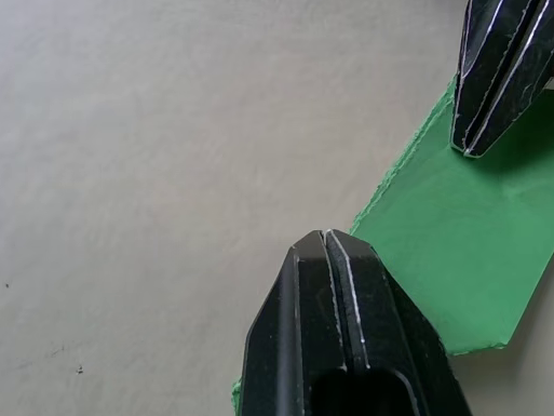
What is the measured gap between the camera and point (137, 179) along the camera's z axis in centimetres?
11.6

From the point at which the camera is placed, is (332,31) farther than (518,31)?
Yes

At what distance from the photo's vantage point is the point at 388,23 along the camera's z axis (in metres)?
0.143

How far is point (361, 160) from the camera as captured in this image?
12.0 centimetres

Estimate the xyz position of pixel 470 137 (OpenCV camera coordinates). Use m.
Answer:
(0.052, -0.019, 0.113)

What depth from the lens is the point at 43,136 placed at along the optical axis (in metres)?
0.121

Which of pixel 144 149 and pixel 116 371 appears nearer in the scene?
pixel 116 371

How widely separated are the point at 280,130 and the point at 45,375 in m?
0.084

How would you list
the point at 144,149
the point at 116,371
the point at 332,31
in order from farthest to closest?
the point at 332,31 > the point at 144,149 > the point at 116,371

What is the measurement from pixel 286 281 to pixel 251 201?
4.1 cm

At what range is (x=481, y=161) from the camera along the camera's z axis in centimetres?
11.5

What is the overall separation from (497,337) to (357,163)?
56 millimetres

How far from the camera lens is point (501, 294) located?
0.097m

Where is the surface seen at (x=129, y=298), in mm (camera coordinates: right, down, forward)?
(-35, 21, 101)

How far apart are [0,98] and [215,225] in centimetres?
7.6

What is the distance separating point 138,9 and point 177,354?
0.370ft

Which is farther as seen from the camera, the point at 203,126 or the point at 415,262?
the point at 203,126

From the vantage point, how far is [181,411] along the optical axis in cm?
9.1

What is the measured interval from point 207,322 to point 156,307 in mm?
13

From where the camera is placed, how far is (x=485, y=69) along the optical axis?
10.9 cm

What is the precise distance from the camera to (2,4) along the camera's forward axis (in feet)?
0.470

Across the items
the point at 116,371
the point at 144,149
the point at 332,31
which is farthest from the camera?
the point at 332,31

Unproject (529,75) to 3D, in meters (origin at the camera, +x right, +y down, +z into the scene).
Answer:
(0.063, -0.033, 0.104)
